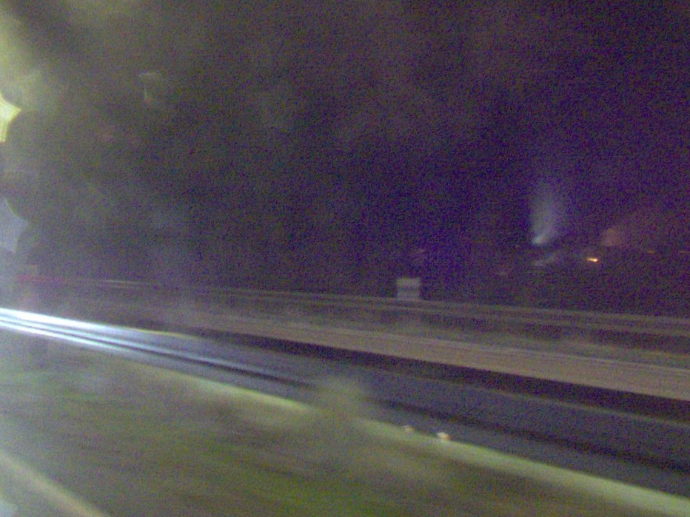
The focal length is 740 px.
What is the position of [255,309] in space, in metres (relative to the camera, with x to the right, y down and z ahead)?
(-2.76, 1.53, 22.59)

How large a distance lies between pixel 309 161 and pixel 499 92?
64.4ft

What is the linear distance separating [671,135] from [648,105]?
1749 mm

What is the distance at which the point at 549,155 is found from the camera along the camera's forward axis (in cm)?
2747

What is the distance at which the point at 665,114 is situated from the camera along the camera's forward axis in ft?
93.2

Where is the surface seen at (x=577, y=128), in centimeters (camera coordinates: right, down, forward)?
(782, -436, 2723)

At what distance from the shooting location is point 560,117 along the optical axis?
3201 cm

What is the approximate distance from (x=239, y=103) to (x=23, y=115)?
109 ft

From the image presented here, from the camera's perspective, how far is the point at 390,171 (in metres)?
57.5

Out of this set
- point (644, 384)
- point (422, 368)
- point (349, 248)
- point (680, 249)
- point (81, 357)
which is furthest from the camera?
point (680, 249)

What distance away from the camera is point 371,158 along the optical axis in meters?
57.7

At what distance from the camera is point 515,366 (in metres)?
11.9

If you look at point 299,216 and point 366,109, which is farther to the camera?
point 366,109

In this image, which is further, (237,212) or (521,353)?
(237,212)

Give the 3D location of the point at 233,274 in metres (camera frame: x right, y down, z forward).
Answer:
(-4.37, 0.58, 28.48)

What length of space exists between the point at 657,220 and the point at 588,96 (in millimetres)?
4815

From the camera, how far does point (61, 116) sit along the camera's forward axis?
176 feet

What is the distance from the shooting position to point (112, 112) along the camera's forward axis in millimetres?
43908

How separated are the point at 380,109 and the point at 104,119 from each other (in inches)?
898

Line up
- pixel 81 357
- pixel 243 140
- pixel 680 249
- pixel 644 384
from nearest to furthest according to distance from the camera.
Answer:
pixel 81 357
pixel 644 384
pixel 243 140
pixel 680 249

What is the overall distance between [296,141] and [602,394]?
22.0 m

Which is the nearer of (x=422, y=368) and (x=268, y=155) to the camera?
(x=422, y=368)

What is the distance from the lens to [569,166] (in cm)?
2983
